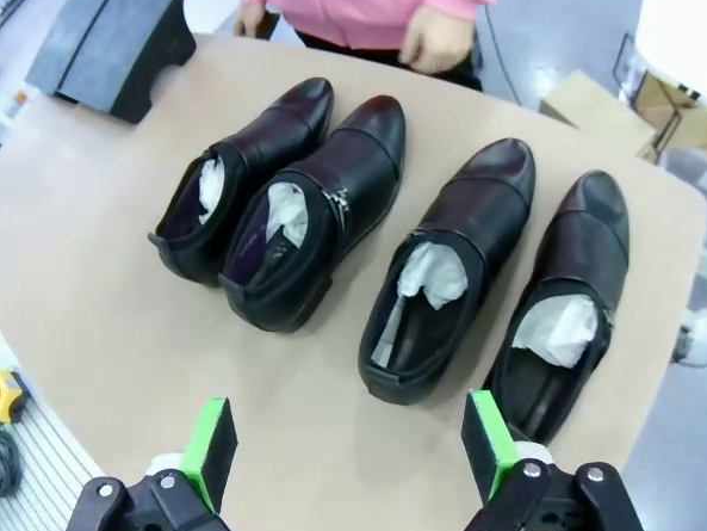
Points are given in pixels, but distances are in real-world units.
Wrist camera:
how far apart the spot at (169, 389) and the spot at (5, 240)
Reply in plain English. Straight-line distance, the spot at (169, 389) to the spot at (5, 240): 49.5 cm.
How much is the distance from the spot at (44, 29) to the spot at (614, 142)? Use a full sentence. Measured point to point, the spot at (44, 29) and the spot at (614, 142) are 420.3 cm apart.
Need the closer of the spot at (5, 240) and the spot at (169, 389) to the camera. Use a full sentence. Of the spot at (5, 240) and the spot at (169, 389), the one in front from the camera's view is the spot at (169, 389).
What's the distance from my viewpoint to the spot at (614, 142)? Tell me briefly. The spot at (614, 142) sits 108.1 cm from the camera.
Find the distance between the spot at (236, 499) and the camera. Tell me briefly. The scene depth at the spot at (236, 499) is 36.5 cm.
